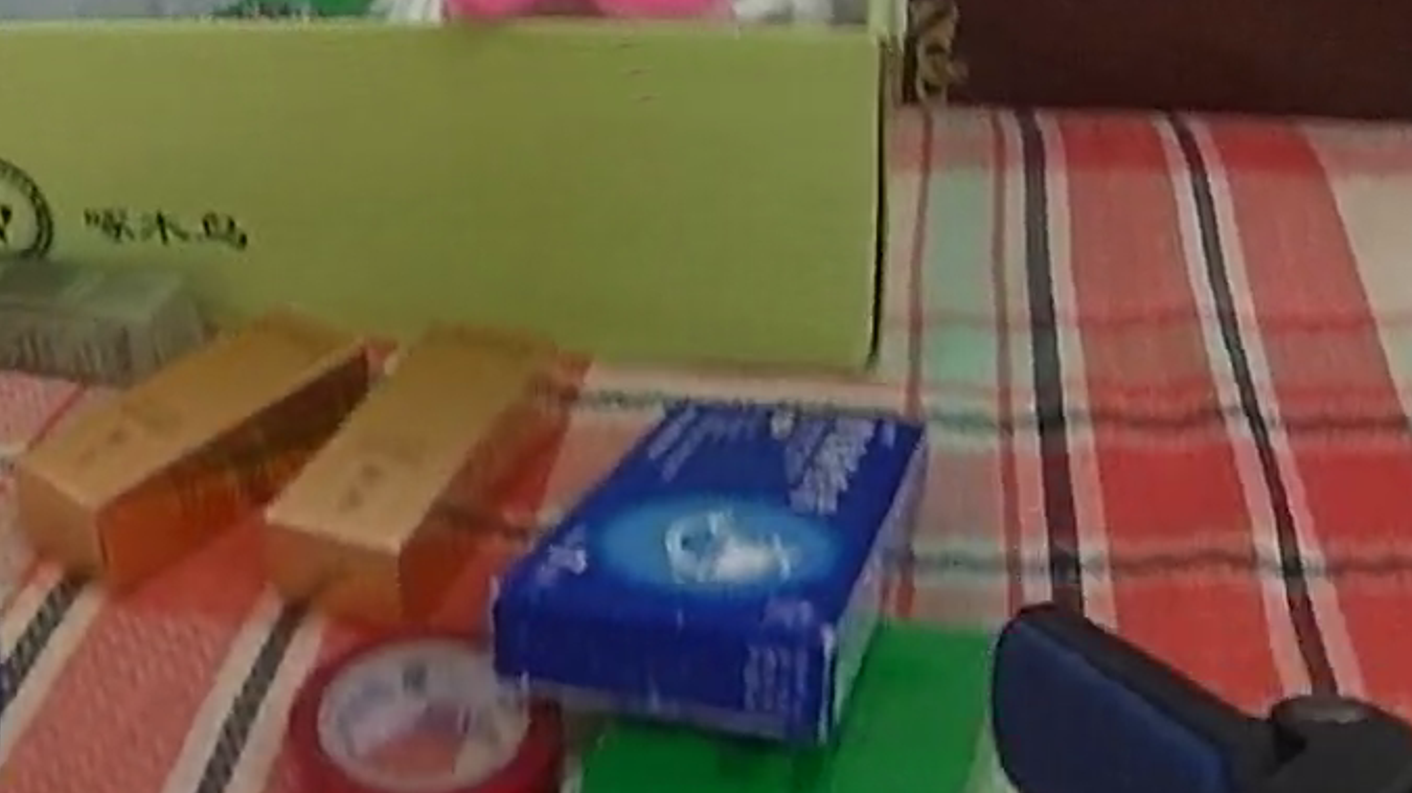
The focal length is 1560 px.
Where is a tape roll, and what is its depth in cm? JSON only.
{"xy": [434, 771], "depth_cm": 24.1}
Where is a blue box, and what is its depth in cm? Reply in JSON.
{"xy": [722, 572], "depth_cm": 24.6}
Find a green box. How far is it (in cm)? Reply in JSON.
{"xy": [49, 80], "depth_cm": 37.7}
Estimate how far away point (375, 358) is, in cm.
38.7
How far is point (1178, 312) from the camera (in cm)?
36.8
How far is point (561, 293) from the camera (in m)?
0.370
